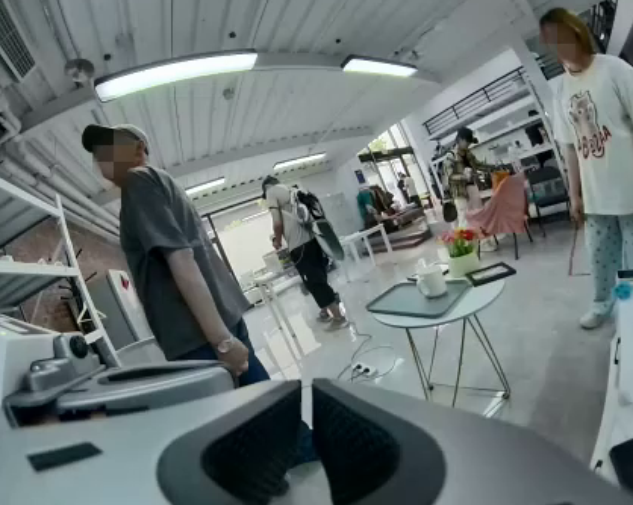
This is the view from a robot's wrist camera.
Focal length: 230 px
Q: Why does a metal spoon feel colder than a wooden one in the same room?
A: Metal conducts heat away from your hand faster than wood does, so it feels colder even at the same temperature.
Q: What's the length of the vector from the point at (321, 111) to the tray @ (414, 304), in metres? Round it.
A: 3.7
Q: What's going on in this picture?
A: Seen from just behind a dark gripper, a few people stand about in a bright indoor space with tables, shelves and a small round table holding some tableware and flowers.
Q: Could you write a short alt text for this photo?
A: A wide-angle view of several people standing around a bright workshop-like room with white furniture and long ceiling lights.
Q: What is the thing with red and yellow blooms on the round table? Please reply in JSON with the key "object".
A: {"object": "potted flowers"}
